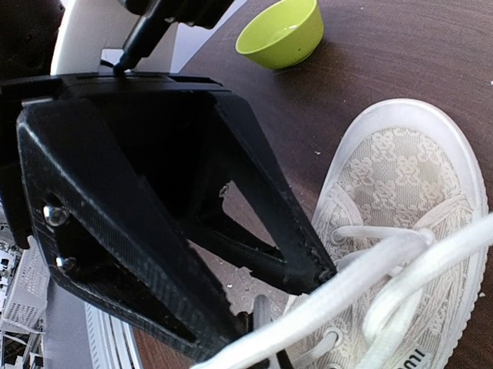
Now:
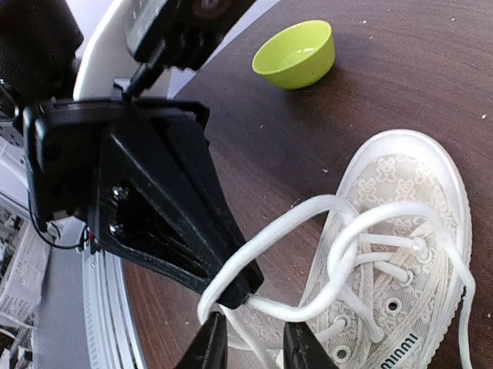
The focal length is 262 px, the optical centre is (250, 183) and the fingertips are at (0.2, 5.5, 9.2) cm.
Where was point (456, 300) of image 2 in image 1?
[473, 300]
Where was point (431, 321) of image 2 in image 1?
[443, 332]
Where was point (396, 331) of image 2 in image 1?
[399, 346]
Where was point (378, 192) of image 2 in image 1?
[375, 174]
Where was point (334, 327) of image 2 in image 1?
[324, 342]
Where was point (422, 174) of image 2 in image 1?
[427, 150]
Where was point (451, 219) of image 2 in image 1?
[465, 203]
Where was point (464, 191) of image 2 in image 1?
[478, 169]
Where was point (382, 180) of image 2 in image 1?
[379, 159]
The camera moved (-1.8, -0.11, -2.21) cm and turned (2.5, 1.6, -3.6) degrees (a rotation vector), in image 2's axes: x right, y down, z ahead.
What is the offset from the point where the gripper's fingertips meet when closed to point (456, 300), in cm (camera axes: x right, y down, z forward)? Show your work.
In image 1: (473, 300)
Lens distortion: too large to triangulate
Estimated depth ≈ 10.2 cm
Right of the camera ≈ 11.3 cm
Down from the camera ≈ 6.4 cm
From the fingertips = (right, down, depth) - fingertips = (11.3, 6.4, 10.2) - (0.2, 5.5, 9.2) = (11.1, 0.9, 1.0) cm
If I closed now, would that point be between the fingertips? no
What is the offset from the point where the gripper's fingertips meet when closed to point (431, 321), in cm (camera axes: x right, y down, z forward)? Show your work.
In image 1: (443, 332)
Lens distortion: too large to triangulate
Estimated depth ≈ 9.1 cm
Right of the camera ≈ 8.7 cm
Down from the camera ≈ 6.6 cm
From the fingertips = (right, down, depth) - fingertips = (8.7, 6.6, 9.1) - (0.2, 5.5, 9.2) = (8.5, 1.1, -0.1) cm
If I closed now, would that point be between the fingertips? no
